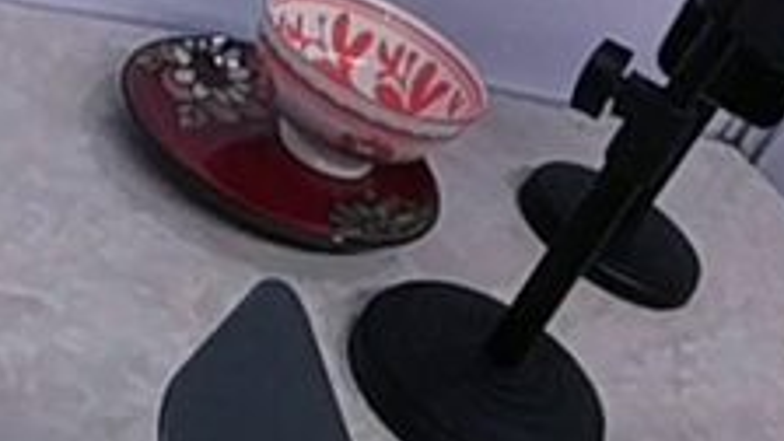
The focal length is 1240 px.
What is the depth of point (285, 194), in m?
0.542
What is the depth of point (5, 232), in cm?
42.7
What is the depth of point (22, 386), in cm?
37.4
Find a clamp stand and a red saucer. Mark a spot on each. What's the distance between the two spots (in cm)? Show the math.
Clamp stand: pixel (463, 372), depth ≈ 48.4 cm
Red saucer: pixel (197, 96), depth ≈ 56.6 cm
Offset across the image ≈ 17.9 cm
Depth offset = 56.6 - 48.4 = 8.2 cm
Straight-line distance = √(offset across the image² + depth offset²) = √(17.9² + 8.2²) = 19.7 cm
